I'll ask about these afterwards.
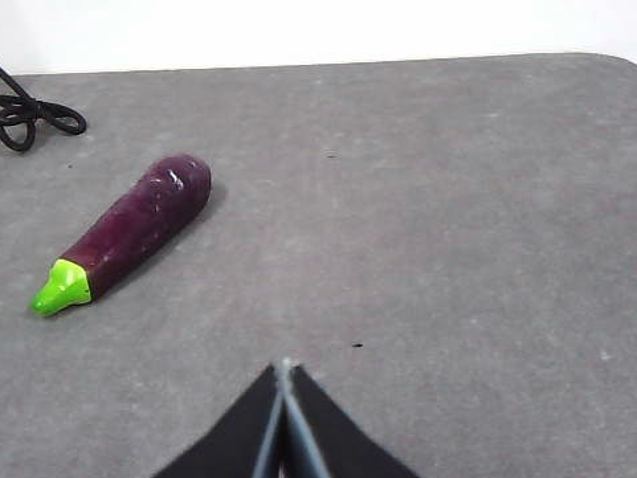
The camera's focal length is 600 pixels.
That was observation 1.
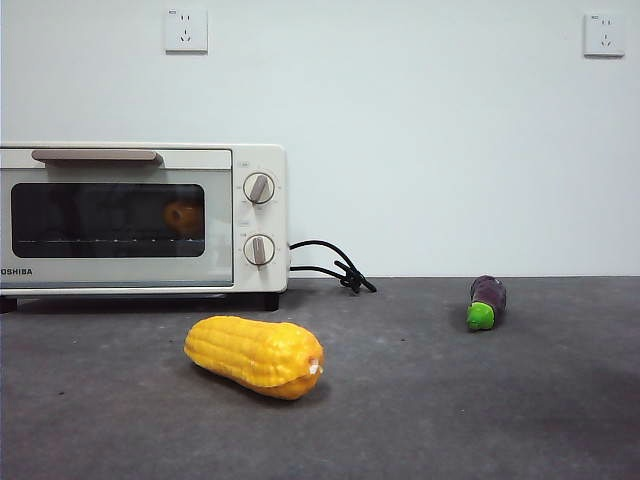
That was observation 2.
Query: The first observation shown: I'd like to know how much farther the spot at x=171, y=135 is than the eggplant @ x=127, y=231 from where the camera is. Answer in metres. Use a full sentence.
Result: The difference in camera distance, the spot at x=171, y=135 minus the eggplant @ x=127, y=231, is 0.206 metres.
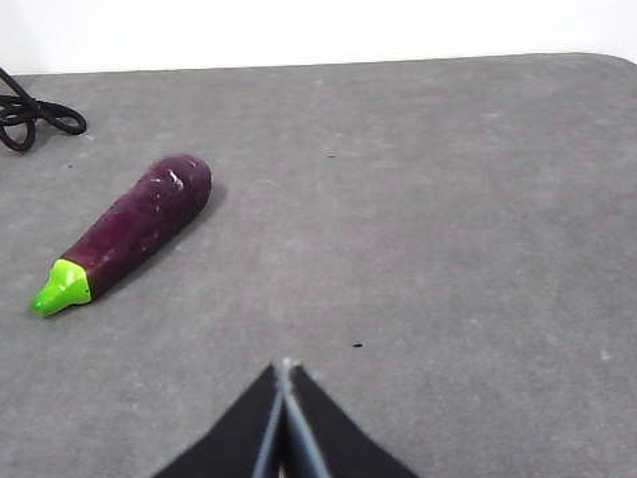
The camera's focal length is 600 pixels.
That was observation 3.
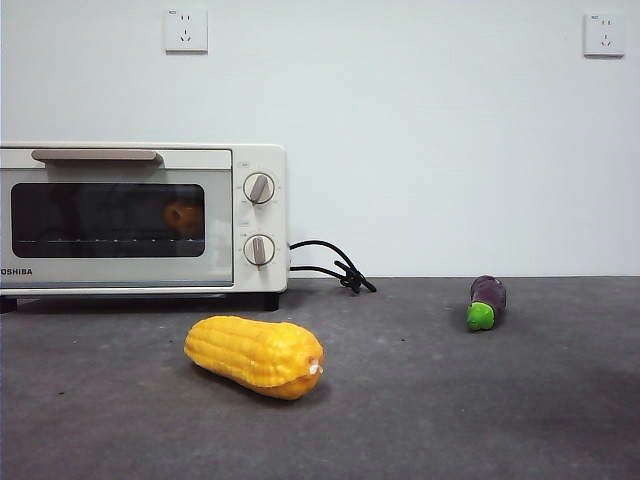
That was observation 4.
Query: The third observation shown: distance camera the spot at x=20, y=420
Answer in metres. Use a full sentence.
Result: From the lens, the spot at x=20, y=420 is about 0.266 metres away.
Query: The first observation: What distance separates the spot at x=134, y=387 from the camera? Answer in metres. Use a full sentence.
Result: The camera is separated from the spot at x=134, y=387 by 0.285 metres.
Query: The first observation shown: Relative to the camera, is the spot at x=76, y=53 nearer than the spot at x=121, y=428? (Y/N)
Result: N
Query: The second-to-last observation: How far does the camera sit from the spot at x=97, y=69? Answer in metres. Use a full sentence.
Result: The depth of the spot at x=97, y=69 is 0.753 metres.
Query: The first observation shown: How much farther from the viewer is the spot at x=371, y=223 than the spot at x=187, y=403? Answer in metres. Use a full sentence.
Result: The depth offset of the spot at x=371, y=223 relative to the spot at x=187, y=403 is 0.143 metres.
